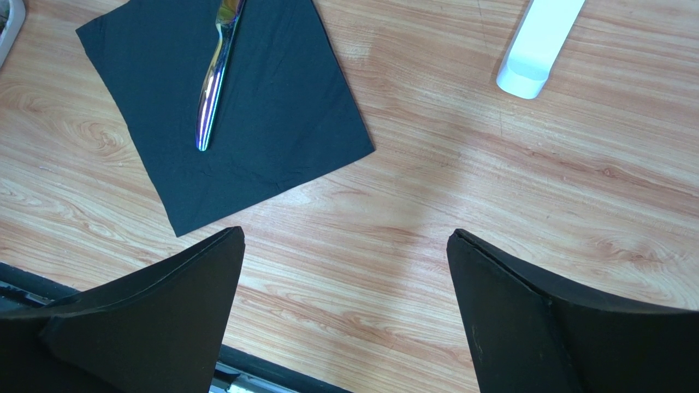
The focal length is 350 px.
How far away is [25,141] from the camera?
33.9 cm

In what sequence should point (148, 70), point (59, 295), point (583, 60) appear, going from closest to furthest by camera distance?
1. point (583, 60)
2. point (148, 70)
3. point (59, 295)

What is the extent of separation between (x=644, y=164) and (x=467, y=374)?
21.9 centimetres

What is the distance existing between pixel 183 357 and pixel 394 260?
0.22m

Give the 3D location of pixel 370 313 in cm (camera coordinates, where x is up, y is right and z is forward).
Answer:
(-10.5, 2.3, 31.2)

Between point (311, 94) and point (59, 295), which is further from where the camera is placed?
point (59, 295)

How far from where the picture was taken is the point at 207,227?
324 millimetres

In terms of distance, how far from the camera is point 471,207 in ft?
0.92

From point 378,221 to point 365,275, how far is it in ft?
0.16

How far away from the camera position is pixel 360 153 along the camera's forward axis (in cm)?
28.6

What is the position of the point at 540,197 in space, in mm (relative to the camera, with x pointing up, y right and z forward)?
(-2, 151, 270)

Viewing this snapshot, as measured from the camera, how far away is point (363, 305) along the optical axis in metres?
0.31

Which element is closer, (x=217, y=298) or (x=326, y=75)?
(x=217, y=298)

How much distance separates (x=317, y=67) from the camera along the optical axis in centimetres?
27.8

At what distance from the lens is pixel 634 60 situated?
24.2 cm

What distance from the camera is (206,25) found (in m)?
0.29

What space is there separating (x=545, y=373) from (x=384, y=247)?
22.3 cm

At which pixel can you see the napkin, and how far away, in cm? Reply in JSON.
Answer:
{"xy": [284, 138], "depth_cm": 29.4}
